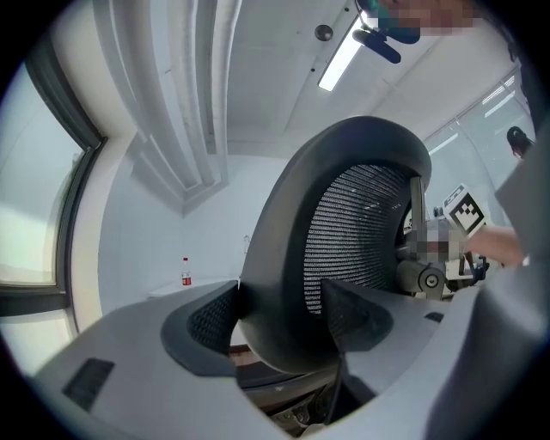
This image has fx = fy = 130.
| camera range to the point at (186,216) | 4.3ft |
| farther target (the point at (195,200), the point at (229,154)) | the point at (229,154) |
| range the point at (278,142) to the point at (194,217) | 6.2ft |
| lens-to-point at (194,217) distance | 4.4ft |
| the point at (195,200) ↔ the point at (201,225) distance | 1.1ft |
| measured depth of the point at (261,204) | 5.3ft |
